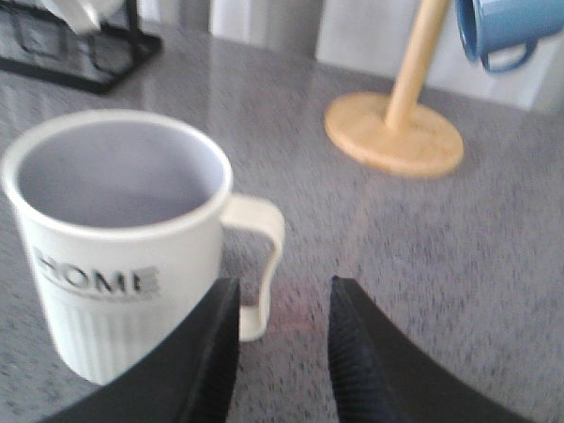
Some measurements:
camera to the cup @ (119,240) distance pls Somewhere near 15.5 cm.
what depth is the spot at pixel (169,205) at 23.3 cm from the camera.
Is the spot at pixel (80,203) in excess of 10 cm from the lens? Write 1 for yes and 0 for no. 1
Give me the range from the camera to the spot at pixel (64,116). Approximately 36.7 cm.
